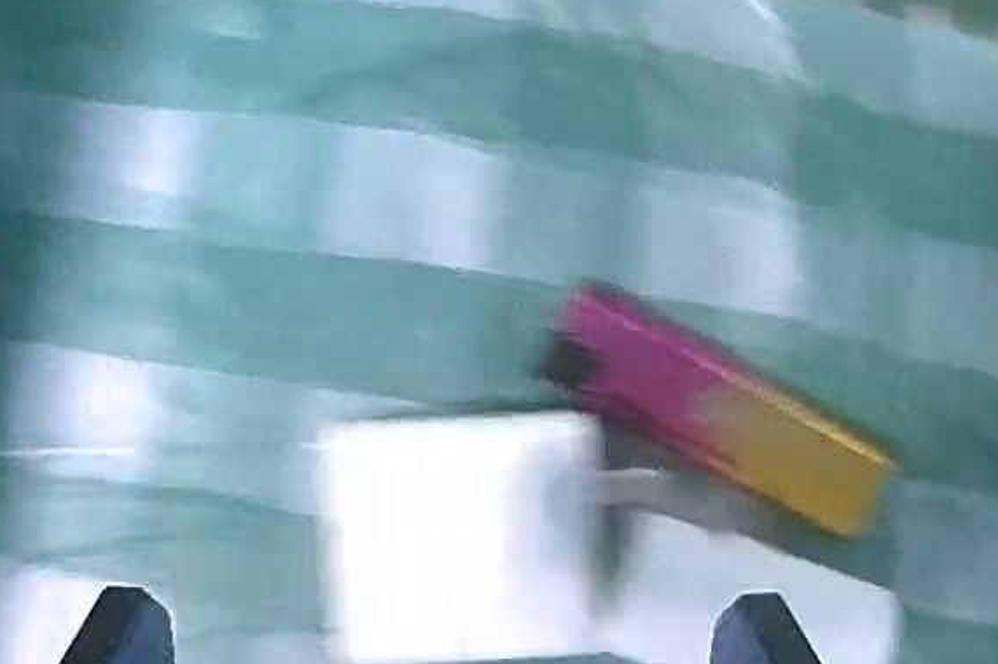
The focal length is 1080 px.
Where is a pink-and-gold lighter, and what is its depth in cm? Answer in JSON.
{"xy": [635, 367], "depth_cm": 22.4}
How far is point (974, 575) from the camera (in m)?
0.23
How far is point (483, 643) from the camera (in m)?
0.20
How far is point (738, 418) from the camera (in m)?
0.22
